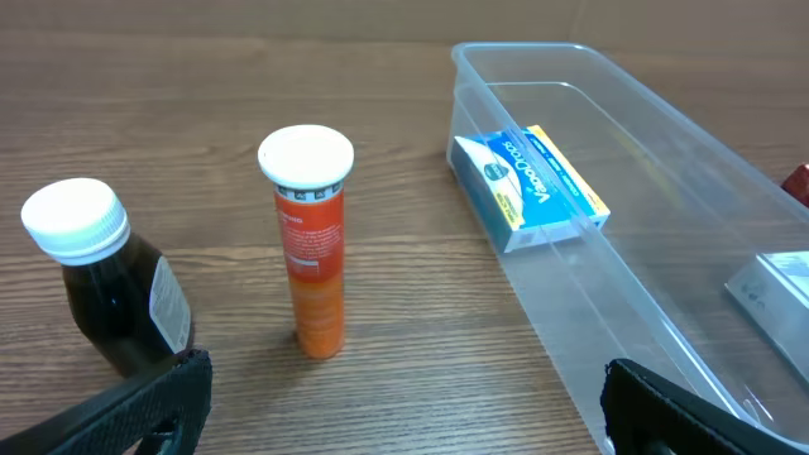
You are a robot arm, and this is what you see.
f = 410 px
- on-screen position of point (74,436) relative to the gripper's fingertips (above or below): below
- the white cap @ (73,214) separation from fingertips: 13.8 cm
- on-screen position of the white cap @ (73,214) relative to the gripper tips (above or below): above
